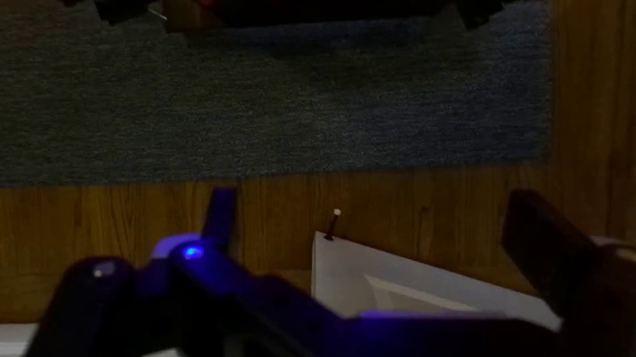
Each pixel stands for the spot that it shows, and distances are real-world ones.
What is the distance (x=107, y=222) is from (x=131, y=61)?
0.465m

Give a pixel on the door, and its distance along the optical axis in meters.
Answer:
[345,266], 1.241 meters

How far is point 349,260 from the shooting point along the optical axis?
129.4cm

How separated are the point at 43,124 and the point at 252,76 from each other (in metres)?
0.609

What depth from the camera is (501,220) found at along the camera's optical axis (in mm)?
1410

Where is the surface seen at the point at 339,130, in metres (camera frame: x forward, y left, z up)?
(1.355, -0.057, 0.130)

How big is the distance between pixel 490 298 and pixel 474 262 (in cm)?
12.8

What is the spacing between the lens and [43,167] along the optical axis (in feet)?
4.489

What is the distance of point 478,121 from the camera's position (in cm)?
136.0

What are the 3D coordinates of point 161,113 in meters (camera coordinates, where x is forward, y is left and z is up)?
(1.339, 0.432, 0.179)

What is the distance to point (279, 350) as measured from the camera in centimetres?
8.4

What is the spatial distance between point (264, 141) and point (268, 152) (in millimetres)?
32

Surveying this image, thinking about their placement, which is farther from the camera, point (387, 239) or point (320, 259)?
point (387, 239)

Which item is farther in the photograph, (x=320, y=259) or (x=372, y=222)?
(x=372, y=222)

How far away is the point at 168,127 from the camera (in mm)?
1346

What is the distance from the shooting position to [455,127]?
136.1 centimetres

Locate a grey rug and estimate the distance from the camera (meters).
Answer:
[252,105], 1.336 meters

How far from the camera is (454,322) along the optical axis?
9.9 centimetres
